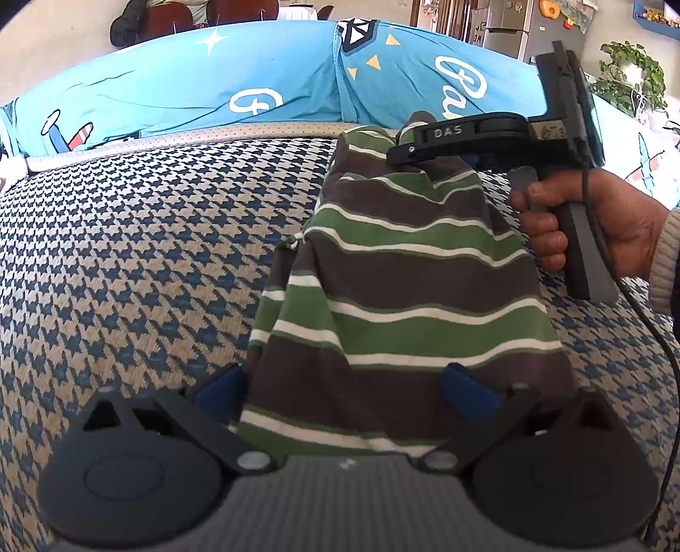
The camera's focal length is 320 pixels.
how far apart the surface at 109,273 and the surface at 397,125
The surface at 109,273 and the surface at 397,125 are 387 millimeters apart.
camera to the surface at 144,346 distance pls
The scene depth at the surface at 144,346 is 154 millimeters.
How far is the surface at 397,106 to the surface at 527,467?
The real-world distance between the surface at 397,106 and the surface at 527,467 is approximately 441 millimeters.
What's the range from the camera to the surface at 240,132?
From the viewpoint of this photo, the surface at 240,132 is 365 millimeters away.
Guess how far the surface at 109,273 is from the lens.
The surface at 109,273 has a depth from the camera of 192 millimeters.
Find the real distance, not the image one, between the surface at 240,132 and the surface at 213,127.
In the real scene, the surface at 240,132 and the surface at 213,127 are separated by 49 millimeters, point to point.
